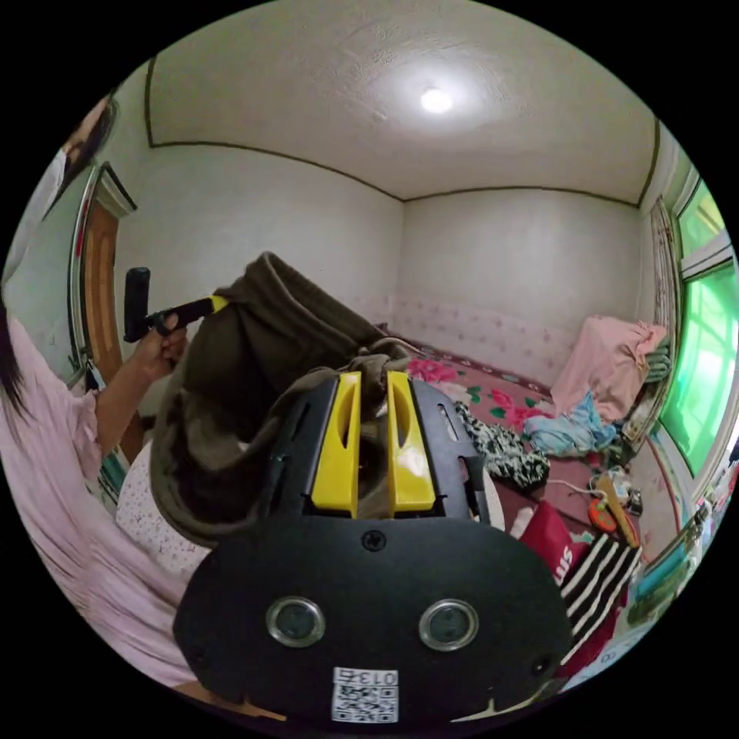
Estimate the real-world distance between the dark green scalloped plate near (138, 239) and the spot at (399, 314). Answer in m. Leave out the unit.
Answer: not in the image
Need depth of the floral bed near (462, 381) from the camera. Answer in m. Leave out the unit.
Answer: 1.66
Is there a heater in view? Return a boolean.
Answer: false
